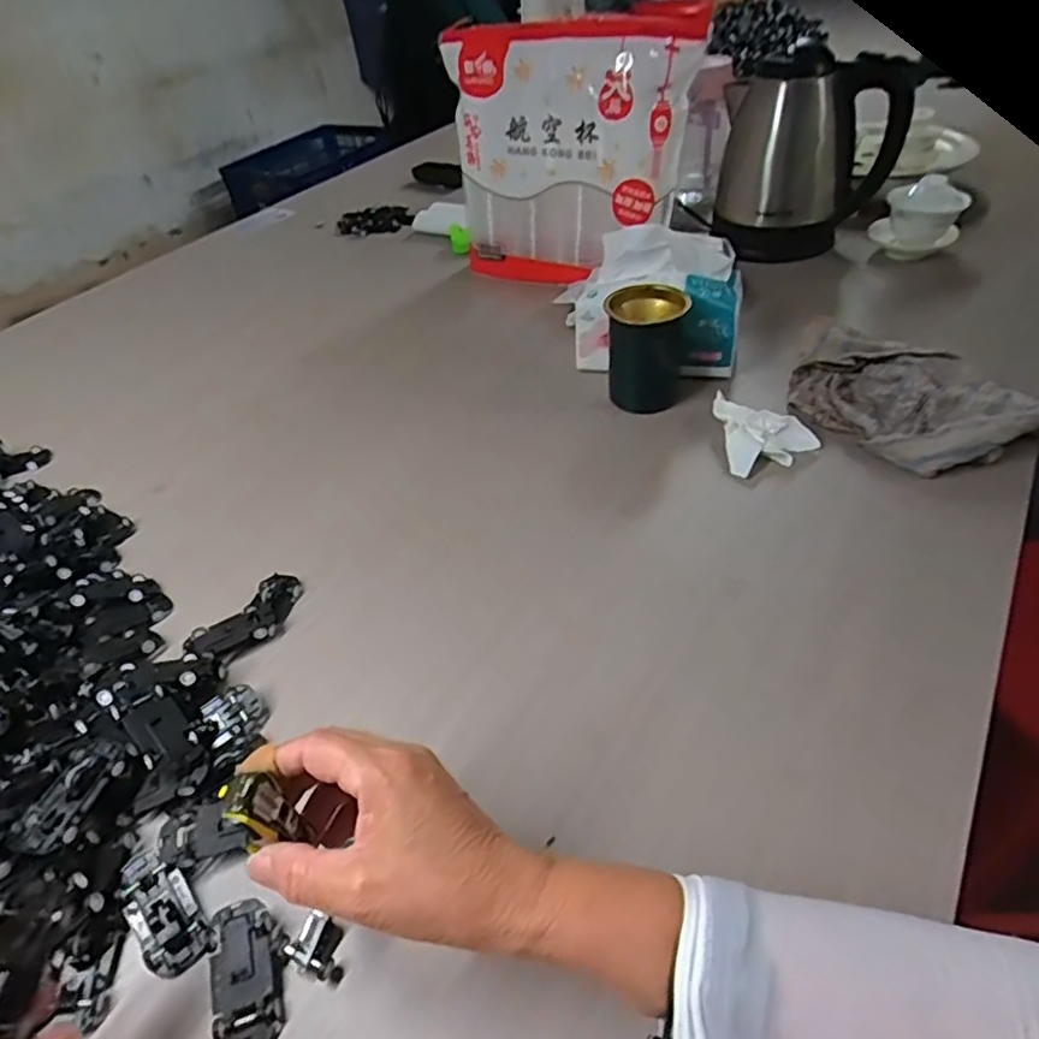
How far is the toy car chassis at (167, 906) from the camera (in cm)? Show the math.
Edges: (131, 857), (191, 968)
Physical size ≈ 6.7 cm
Apparent size = sqrt((191 - 131)^2 + (968 - 857)^2) = 126 px
Focal length ≈ 680 px
Distance = focal length * physical size / apparent size = 680 * 6.7 / 126 = 36.2 cm
